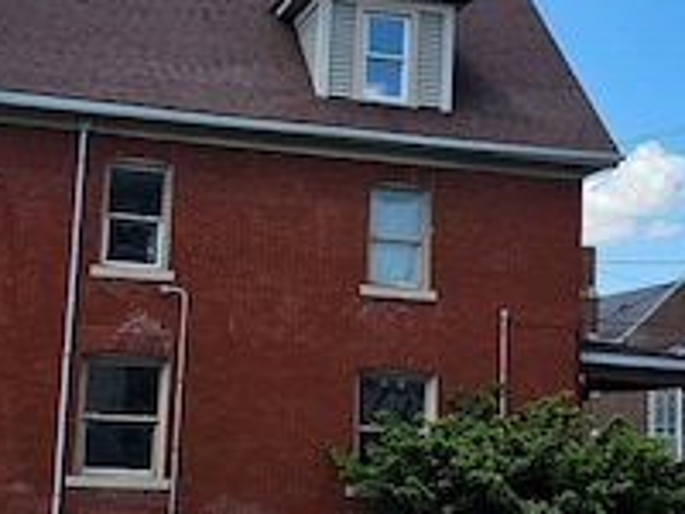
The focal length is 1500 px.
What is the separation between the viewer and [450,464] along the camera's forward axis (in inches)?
751

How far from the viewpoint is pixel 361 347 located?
20.7 meters

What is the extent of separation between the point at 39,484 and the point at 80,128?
4707mm

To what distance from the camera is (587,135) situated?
22.1m

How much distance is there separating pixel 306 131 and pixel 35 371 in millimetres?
4891

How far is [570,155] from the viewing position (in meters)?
21.6

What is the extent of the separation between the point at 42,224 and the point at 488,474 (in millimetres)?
6615

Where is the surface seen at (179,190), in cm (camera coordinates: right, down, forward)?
(-222, -91, 2037)

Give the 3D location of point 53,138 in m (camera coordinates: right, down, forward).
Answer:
(-3.84, -1.57, 19.80)

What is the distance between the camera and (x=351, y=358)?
20.7 m

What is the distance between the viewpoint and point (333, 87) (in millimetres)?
21360

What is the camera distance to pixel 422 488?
19.0m

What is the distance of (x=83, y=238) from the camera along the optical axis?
19819mm

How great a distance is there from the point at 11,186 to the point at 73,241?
3.52 feet

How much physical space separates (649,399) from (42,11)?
48.4 meters

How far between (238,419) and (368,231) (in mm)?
3274

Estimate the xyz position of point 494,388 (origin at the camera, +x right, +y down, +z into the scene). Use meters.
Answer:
(2.11, 1.83, 20.87)

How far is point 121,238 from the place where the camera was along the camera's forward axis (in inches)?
796
